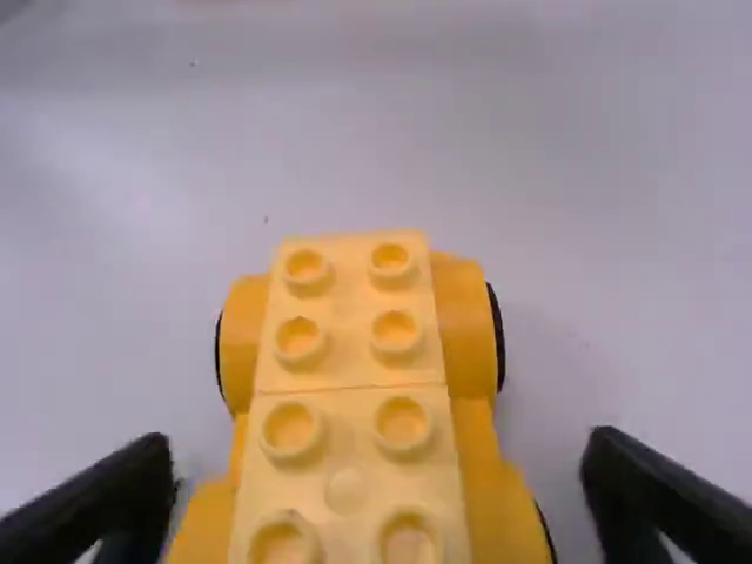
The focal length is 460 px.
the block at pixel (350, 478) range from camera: 6.5 cm
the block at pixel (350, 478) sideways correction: 0.4 cm left
